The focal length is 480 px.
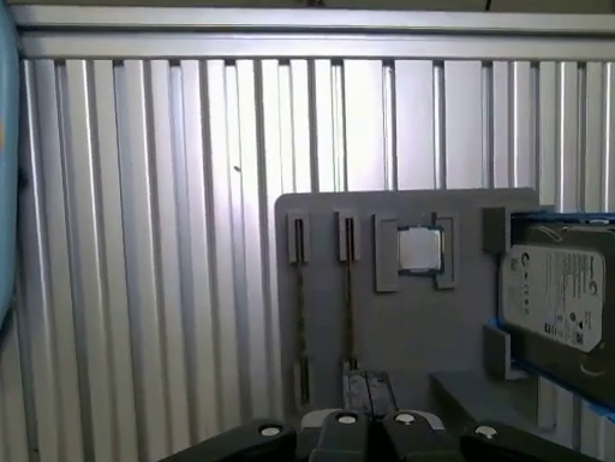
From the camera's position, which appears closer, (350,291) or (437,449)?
(437,449)

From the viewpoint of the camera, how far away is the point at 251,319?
364 mm

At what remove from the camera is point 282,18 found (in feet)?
1.18

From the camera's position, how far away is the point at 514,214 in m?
0.33

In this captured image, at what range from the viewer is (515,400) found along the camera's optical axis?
375 millimetres

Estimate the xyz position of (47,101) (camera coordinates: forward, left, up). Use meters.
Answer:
(0.353, 0.186, 0.092)

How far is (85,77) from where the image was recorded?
35.3 cm

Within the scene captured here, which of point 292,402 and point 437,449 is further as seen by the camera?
point 292,402

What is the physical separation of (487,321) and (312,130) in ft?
0.66

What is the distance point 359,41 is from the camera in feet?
1.19

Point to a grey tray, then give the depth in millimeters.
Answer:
(408, 337), 363 millimeters

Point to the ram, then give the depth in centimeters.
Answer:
[351, 313], 35.7 centimeters

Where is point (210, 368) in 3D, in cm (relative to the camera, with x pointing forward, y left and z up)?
(36.3, 7.4, -10.6)

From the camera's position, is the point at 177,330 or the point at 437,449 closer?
the point at 437,449

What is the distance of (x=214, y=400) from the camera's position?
36.3 cm

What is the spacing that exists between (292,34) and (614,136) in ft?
0.89

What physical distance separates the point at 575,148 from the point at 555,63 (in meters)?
0.07

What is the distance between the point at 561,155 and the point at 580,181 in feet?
0.09

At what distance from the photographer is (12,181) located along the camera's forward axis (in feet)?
1.07
